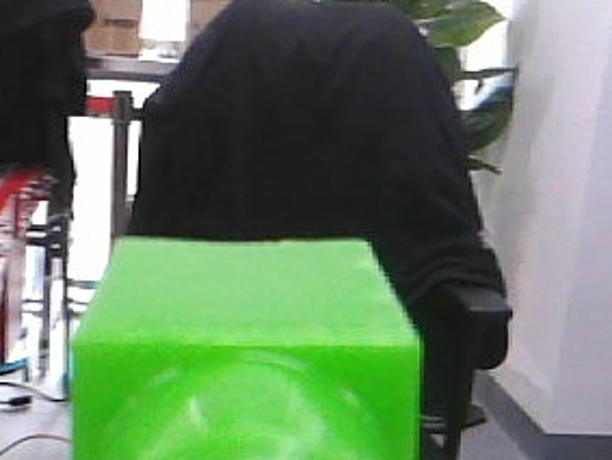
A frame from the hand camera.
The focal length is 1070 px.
How far is the green block at 245,342 from me, looking through this camera (m)? Return JSON.
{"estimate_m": 0.09}

What's the camera depth reading for point 275,72 (m)? Return JSON.
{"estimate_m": 1.86}

Which is nearest the camera out of point 554,124 and point 286,428? Return JSON.
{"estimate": "point 286,428"}

What depth does the camera see point 366,337 at (m)? Return JSON.
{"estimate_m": 0.10}

Looking at this photo, what's the depth of point 589,292 (m)? Return JSON.
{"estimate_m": 2.65}

Does point 559,428 fall at a range of less than 7 m from the camera? Return JSON.
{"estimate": true}

In the actual world, point 559,428 is how far from the green block at 245,342 (m)? Return JSON.
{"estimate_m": 2.76}

Tell me the distance between point 275,72 and point 286,428. Answer in m. Return JSON.
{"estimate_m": 1.80}

